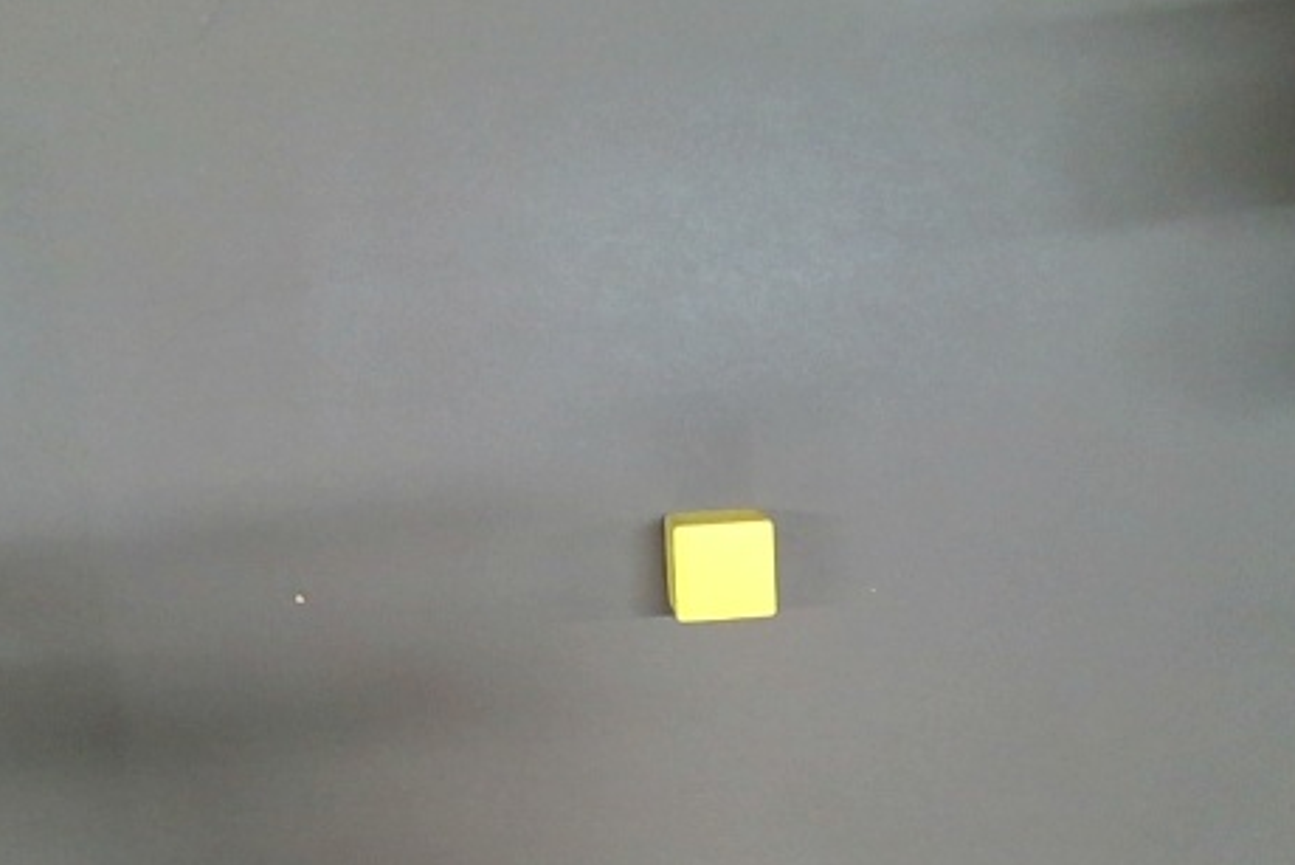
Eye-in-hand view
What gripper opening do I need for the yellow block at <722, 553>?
About 5.2 cm across.
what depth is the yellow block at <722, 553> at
The depth is 54.3 cm.
